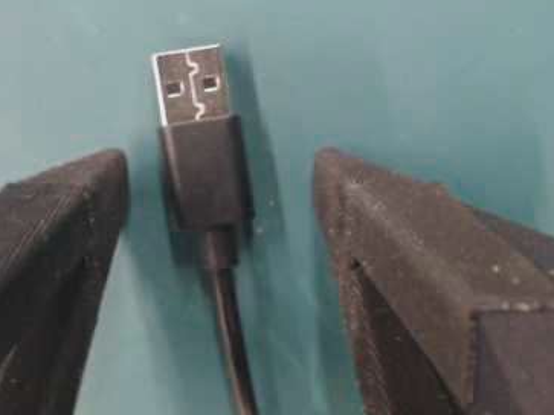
Depth reading at the spot at pixel <142, 5>? Report lengths in cm. Format: JSON
=> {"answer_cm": 14.0}
Less than 7.7 cm from the camera: is that where the spot at pixel <128, 73> is? Format: JSON
=> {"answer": false}
Give me the depth of the spot at pixel <162, 351>. Report lengths in cm. Format: JSON
=> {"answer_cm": 15.0}
depth from camera for the spot at pixel <249, 45>
Report lengths in cm. Format: JSON
=> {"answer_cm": 14.1}
the depth at the spot at pixel <78, 295>? Report lengths in cm. Format: JSON
=> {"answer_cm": 13.7}
how far apart the spot at pixel <249, 45> and the spot at pixel <142, 5>
Report lengths in cm. Format: JSON
=> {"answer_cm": 1.6}
From the camera's point of view, is the spot at pixel <252, 221> more than 26 cm away? Format: JSON
=> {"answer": false}
Camera-to-spot at pixel <118, 402> range? Report lengths in cm. Format: JSON
=> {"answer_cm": 15.2}
